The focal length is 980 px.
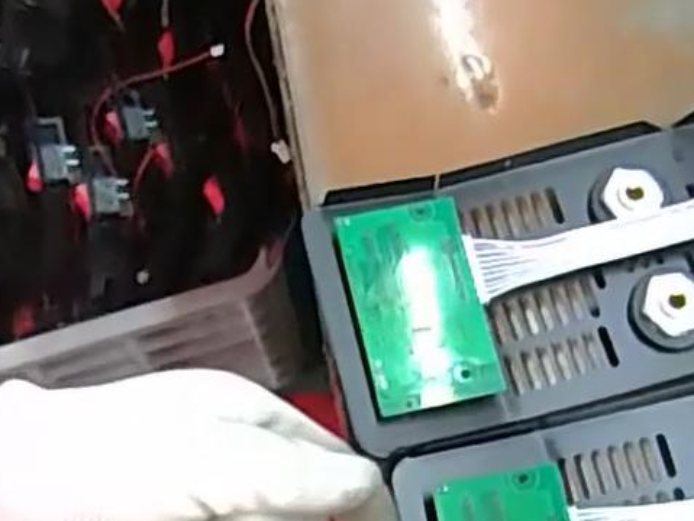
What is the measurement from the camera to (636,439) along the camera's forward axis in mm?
335

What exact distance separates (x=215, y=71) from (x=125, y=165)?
132 millimetres

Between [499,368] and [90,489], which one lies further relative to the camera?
[499,368]

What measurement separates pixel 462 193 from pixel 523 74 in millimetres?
73

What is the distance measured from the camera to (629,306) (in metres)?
0.347

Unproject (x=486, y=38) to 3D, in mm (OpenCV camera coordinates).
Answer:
(59, -94, 417)

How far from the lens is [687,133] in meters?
0.374

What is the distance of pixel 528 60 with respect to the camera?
414mm

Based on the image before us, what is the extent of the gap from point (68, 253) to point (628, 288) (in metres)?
0.582

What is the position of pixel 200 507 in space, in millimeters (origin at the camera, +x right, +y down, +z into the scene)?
(-41, 70, 279)

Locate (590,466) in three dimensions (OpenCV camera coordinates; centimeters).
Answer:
(8.5, 7.2, 33.5)

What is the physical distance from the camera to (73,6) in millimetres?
881

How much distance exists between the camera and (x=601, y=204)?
1.175 ft

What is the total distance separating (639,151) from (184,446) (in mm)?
206

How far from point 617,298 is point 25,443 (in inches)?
8.06

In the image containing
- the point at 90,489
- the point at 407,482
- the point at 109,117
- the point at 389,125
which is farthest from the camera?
the point at 109,117

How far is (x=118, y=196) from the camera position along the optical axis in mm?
716

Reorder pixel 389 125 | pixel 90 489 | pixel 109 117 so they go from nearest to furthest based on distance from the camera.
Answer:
1. pixel 90 489
2. pixel 389 125
3. pixel 109 117

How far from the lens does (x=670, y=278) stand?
0.343 meters

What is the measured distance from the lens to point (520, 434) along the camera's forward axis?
0.335 m

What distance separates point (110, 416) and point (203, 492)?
35 mm

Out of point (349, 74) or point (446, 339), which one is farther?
point (349, 74)

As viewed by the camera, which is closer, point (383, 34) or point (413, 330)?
point (413, 330)
